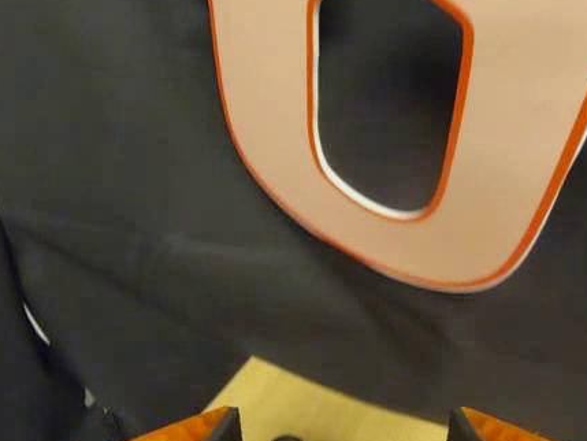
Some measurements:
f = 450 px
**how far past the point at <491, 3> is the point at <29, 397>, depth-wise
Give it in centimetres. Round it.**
43 cm

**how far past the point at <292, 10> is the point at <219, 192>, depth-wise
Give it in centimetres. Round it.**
14 cm

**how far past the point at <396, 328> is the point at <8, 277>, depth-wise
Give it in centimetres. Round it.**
14 cm

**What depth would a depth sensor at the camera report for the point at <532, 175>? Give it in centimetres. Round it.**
26 cm

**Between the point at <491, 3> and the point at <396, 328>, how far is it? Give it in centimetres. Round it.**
35 cm

